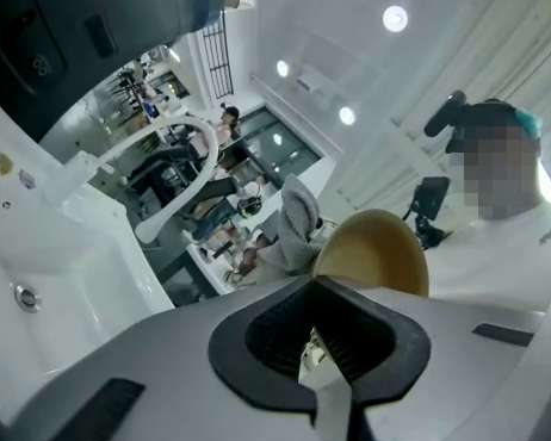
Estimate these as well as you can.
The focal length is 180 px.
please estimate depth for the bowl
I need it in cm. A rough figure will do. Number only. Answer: 14
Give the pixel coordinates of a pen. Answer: Not in the image
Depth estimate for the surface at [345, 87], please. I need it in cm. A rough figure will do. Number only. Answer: 299
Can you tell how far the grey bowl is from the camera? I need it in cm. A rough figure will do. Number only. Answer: No grey bowl in this image
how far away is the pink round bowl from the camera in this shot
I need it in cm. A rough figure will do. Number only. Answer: No pink round bowl visible
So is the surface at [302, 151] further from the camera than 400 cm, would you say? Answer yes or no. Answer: Yes
